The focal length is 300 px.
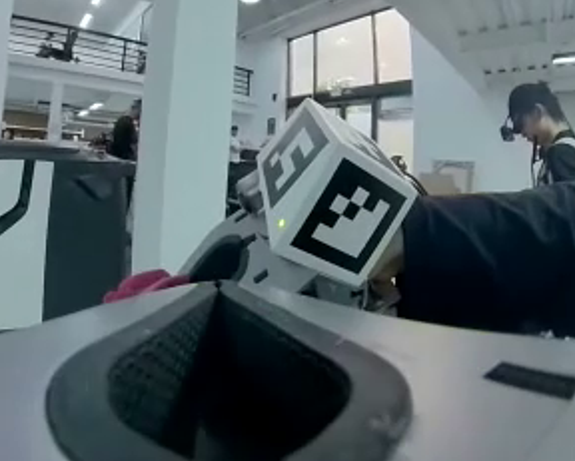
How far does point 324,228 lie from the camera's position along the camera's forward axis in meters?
0.157

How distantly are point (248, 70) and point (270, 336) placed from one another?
320.90 inches

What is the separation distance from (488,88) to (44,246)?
594.6 cm

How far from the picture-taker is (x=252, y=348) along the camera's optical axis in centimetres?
10.0

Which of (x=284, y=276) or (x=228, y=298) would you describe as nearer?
(x=228, y=298)

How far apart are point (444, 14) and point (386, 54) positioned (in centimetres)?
325.0

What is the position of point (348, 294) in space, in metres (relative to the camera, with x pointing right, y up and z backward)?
(0.036, -0.038, -0.190)

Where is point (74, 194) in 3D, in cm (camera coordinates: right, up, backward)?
(-79.2, 9.5, -96.0)

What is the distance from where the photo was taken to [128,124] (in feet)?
9.132

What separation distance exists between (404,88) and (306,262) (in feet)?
20.300

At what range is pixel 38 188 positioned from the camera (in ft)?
2.843

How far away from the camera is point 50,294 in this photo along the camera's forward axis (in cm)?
98.6

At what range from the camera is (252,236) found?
221 millimetres

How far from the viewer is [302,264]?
0.163 meters

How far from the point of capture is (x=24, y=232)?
2.863 feet

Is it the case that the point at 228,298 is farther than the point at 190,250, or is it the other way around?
the point at 190,250

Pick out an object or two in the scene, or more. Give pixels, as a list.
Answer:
- cloth [136,286]
